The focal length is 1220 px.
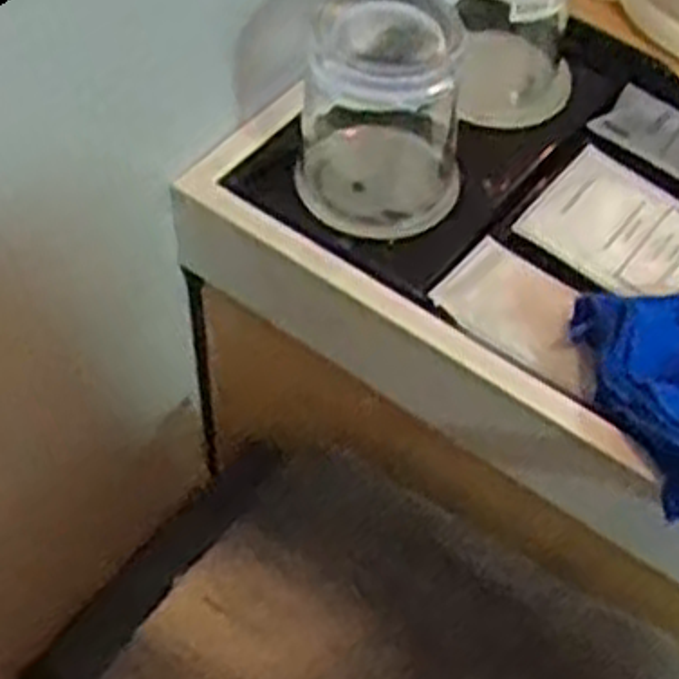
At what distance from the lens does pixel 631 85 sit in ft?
2.034

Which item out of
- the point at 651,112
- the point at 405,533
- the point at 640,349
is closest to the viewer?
the point at 640,349

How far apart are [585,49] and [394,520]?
26.2cm

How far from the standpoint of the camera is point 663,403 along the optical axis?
1.550 feet

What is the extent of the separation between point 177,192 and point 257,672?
21.4cm

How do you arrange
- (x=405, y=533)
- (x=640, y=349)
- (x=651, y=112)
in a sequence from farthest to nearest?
1. (x=651, y=112)
2. (x=405, y=533)
3. (x=640, y=349)

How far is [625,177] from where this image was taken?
1.884ft

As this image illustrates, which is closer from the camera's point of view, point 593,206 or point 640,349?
point 640,349

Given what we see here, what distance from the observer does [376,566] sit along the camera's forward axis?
0.542 metres

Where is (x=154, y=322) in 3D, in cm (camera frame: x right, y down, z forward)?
(-9.7, -0.9, 64.8)

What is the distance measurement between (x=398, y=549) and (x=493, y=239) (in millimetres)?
151

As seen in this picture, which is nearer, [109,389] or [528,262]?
[528,262]

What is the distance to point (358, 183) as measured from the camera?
575mm

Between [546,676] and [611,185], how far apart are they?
23.0 cm

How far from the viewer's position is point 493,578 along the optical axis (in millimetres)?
526

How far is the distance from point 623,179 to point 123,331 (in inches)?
10.53

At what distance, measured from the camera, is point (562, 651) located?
502 mm

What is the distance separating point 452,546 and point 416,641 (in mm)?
47

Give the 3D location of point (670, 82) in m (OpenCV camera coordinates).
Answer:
(0.164, -0.127, 0.606)

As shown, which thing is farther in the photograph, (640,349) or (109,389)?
(109,389)

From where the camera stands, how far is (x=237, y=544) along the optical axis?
55.4 cm

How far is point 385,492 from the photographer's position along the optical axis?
56.1 cm

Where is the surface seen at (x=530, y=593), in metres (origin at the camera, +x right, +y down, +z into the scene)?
(0.082, 0.109, 0.518)
